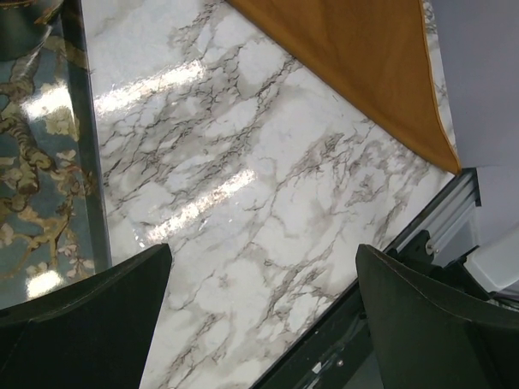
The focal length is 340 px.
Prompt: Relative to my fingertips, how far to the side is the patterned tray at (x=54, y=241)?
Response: 6.7 in left

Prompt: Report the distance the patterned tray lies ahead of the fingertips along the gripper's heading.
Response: ~2.7 in

